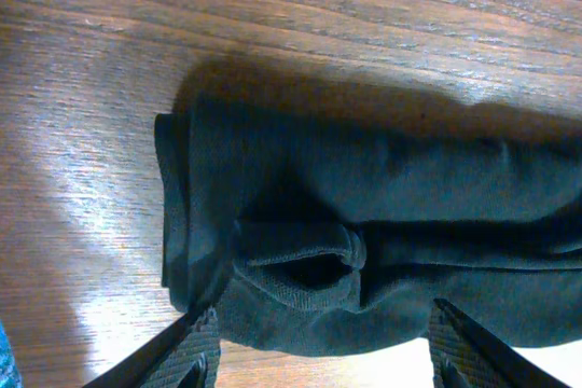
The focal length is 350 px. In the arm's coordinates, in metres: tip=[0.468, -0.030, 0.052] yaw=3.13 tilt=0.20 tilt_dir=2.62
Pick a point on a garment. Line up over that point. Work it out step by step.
Garment: at (3, 365)
Spot straight below the gripper: (315, 283)
Offset right in the picture ~ -0.126 m
Offset up in the picture ~ -0.058 m
Picture right, in the arm's axes = (cos(yaw), sin(yaw)) = (cos(3.13), sin(3.13)) = (-1.000, 0.012)
Picture up, in the arm's axes = (-sin(yaw), cos(yaw)) = (-0.012, -1.000)
Move = offset right * picture right + offset up * picture up = -0.126 * (-1.000, 0.012) + (-0.058) * (-0.012, -1.000) = (0.127, 0.056) m
Goal = tip + move = (0.468, -0.030) + (0.127, 0.056) = (0.595, 0.026) m
Distance to move = sqrt(0.127**2 + 0.056**2) = 0.139 m
Lined up to begin with (within 0.02 m)? 0.139 >= 0.02, so no
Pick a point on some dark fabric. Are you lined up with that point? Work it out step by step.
Dark fabric: at (511, 227)
Spot straight below the gripper: (315, 283)
Offset right in the picture ~ 0.085 m
Offset up in the picture ~ -0.008 m, after correcting for the viewing angle (in raw pixels, the point is above the landing spot)
Picture right, in the arm's axes = (cos(yaw), sin(yaw)) = (cos(3.13), sin(3.13)) = (-1.000, 0.012)
Picture up, in the arm's axes = (-sin(yaw), cos(yaw)) = (-0.012, -1.000)
Move = offset right * picture right + offset up * picture up = 0.085 * (-1.000, 0.012) + (-0.008) * (-0.012, -1.000) = (-0.085, 0.009) m
Goal = tip + move = (0.468, -0.030) + (-0.085, 0.009) = (0.383, -0.021) m
Distance to move = sqrt((-0.085)**2 + 0.009**2) = 0.085 m
Lined up (within 0.02 m)? 0.085 >= 0.02, so no
